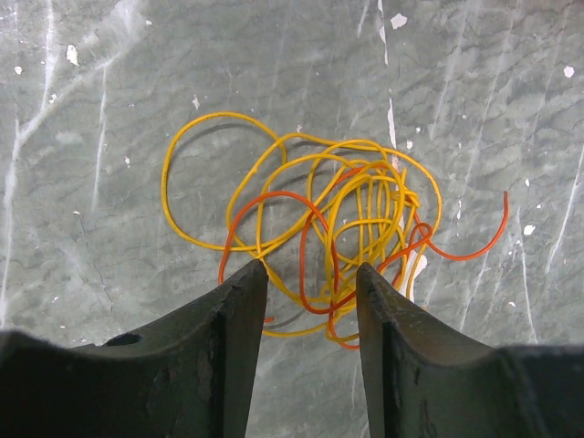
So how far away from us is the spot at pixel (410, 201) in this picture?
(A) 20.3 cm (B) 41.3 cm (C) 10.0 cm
A
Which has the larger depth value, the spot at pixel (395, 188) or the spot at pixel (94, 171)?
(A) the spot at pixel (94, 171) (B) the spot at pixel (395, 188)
B
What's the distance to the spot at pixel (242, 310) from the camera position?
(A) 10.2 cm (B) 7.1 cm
A
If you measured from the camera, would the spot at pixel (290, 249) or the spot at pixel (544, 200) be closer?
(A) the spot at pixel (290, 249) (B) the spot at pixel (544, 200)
A
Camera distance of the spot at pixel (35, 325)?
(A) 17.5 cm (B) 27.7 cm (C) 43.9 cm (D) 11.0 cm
A
